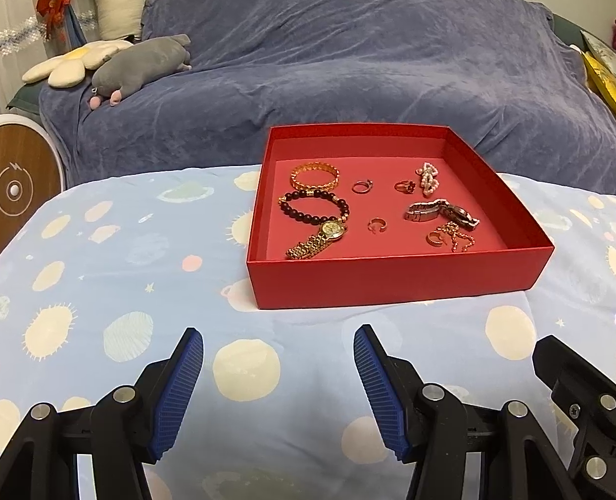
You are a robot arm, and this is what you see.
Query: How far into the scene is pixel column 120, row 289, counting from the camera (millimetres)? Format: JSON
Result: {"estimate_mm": 240}
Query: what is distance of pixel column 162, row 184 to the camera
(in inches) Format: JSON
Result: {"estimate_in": 14.8}
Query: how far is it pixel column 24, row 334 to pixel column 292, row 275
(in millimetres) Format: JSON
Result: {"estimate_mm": 273}
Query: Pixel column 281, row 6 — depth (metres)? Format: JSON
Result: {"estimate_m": 0.949}
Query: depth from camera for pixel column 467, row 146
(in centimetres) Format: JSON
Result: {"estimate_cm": 31.9}
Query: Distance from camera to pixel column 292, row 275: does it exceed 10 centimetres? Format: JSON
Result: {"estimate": true}
